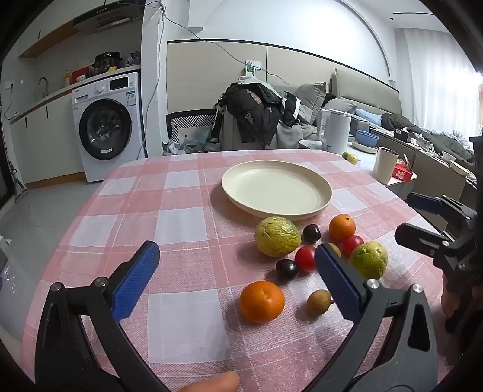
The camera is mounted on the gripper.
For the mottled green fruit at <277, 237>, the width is 4.8 centimetres.
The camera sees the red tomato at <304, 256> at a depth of 18.1 centimetres.
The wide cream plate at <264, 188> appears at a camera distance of 34.5 centimetres.
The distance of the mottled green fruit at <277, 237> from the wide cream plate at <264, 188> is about 16.6 centimetres.
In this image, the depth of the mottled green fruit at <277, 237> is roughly 18.8 centimetres.
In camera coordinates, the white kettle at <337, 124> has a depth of 79.1 centimetres.
